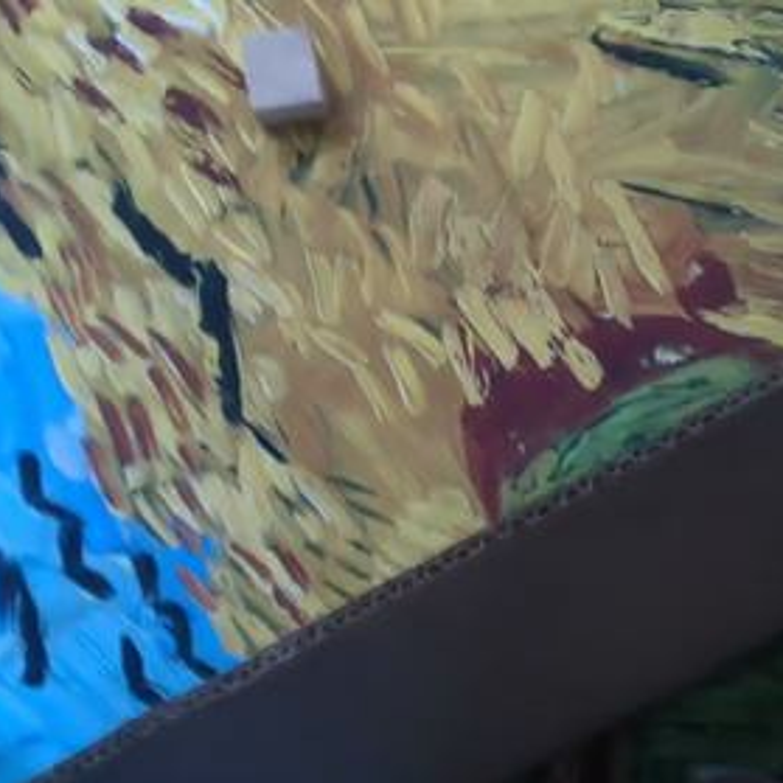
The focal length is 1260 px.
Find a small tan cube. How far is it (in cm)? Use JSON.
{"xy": [290, 99], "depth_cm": 53.0}
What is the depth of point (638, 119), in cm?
56.2
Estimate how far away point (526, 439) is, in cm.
56.9
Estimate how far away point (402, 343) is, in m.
0.565
